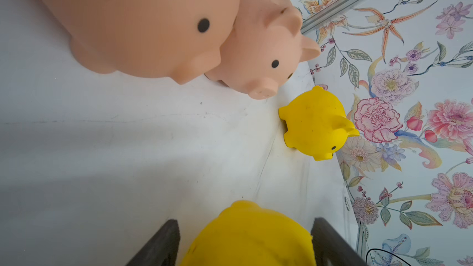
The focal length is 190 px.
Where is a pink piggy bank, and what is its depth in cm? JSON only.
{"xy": [265, 46], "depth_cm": 16.3}
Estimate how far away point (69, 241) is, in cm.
9.1
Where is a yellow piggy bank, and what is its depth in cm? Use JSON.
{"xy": [319, 126], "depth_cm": 29.2}
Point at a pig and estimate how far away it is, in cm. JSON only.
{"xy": [147, 17], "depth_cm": 7.9}
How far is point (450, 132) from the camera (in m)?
0.56
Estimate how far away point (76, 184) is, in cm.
9.8
